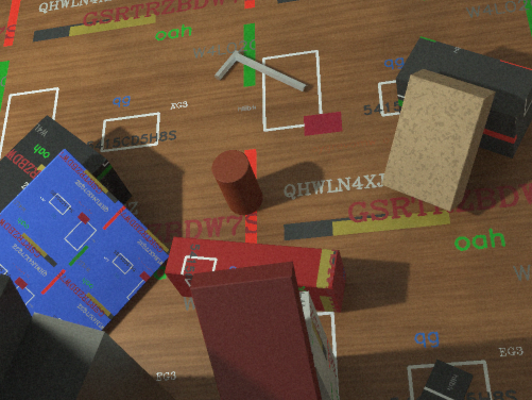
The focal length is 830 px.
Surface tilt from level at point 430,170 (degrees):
49
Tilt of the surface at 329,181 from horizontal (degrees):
0
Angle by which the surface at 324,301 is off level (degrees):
90
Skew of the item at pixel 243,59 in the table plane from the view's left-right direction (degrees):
36
